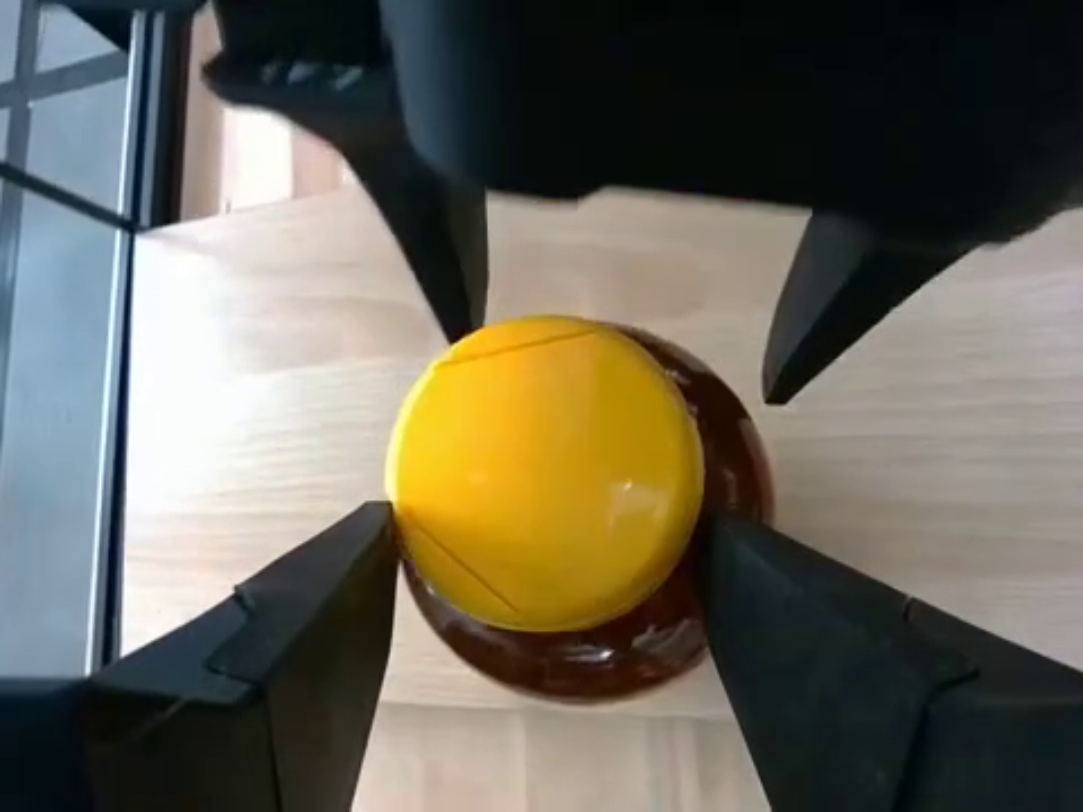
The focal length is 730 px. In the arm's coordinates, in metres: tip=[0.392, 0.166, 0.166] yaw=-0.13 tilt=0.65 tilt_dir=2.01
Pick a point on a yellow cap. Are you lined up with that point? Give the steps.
Yellow cap: pixel (544, 454)
Going straight down, the gripper lands at: (559, 539)
Gap right in the image ≈ 0.003 m
Gap up in the image ≈ 0.010 m
Image right, in the arm's axes = (cos(yaw), sin(yaw)) = (cos(-0.13), sin(-0.13)) = (0.992, -0.130)
Image up, in the arm's axes = (-sin(yaw), cos(yaw)) = (0.130, 0.992)
Move = gap right × image right + gap up × image up = 0.003 × (0.992, -0.130) + 0.010 × (0.130, 0.992) = (0.004, 0.010) m
Goal = tip + move = (0.392, 0.166) + (0.004, 0.010) = (0.396, 0.176) m
Distance to move = √(0.004² + 0.010²) = 0.011 m
Lined up (within 0.02 m)? 0.011 < 0.02, so yes
